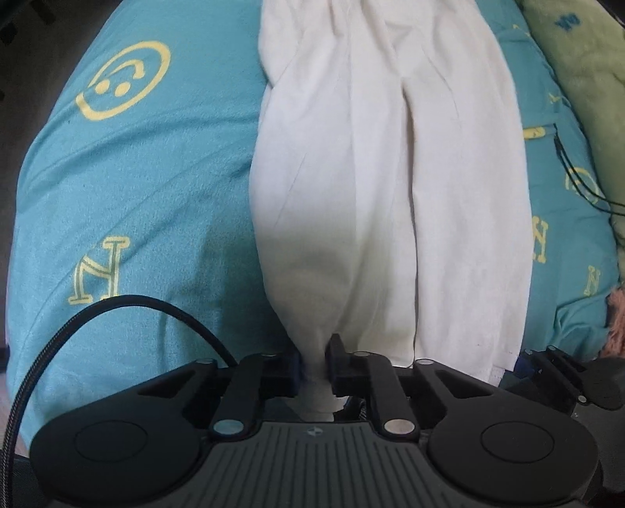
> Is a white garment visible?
Yep
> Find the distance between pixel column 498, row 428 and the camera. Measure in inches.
About 1.9 inches
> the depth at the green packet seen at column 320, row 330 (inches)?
No green packet in view, so I can't say.
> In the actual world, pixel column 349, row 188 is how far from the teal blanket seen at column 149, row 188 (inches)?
About 4.8 inches
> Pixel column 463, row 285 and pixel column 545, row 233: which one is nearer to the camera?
Pixel column 463, row 285
